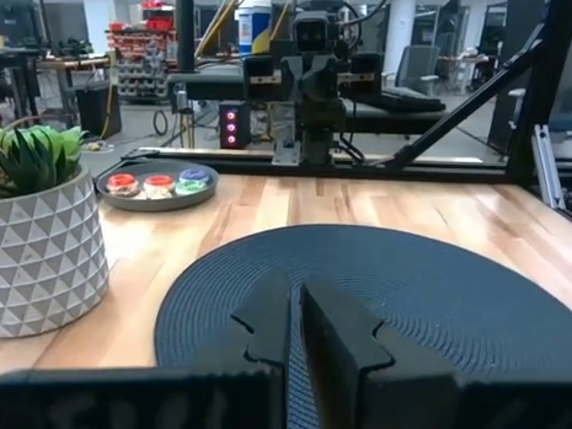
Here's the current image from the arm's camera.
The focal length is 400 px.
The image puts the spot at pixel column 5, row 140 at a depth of 10.9 inches.
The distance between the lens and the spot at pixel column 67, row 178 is 12.4 inches.
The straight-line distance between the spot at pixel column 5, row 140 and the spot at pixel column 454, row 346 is 14.0 inches.
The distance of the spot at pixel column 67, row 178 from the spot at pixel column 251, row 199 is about 9.2 inches.
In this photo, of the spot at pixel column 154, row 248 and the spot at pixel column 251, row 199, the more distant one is the spot at pixel column 251, row 199.
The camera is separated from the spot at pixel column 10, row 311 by 11.1 inches.
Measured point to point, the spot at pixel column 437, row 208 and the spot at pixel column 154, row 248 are 13.5 inches apart.
